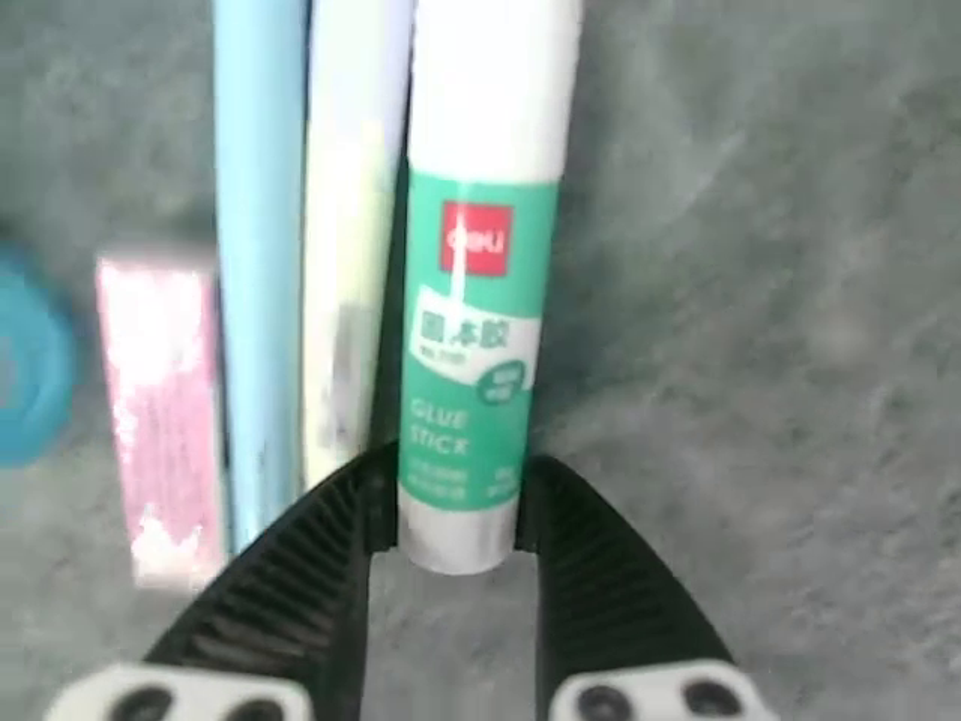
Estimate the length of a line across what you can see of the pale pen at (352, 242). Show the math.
True size ≈ 1.2 cm
Opposite edges: (305, 240), (387, 244)
Size in the image = √((387 - 305)² + (244 - 240)²) = 82 px
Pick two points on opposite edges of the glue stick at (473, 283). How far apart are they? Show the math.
True size ≈ 1.9 cm
Opposite edges: (405, 279), (544, 289)
Size in the image = √((544 - 405)² + (289 - 279)²) = 139 px
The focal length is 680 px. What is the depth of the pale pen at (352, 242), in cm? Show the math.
Depth = focal length · true size / size in the image = 680 · 1.2 / 82 = 10.0 cm
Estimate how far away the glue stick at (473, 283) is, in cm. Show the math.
Depth = focal length · true size / size in the image = 680 · 1.9 / 139 = 9.3 cm
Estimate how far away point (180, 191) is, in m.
0.10
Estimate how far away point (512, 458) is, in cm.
10.3
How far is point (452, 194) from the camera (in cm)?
8.3
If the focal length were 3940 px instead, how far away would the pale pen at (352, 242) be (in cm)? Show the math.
Depth = focal length · true size / size in the image = 3940 · 1.2 / 82 = 57.7 cm
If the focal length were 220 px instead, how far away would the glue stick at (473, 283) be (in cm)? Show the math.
Depth = focal length · true size / size in the image = 220 · 1.9 / 139 = 3.0 cm
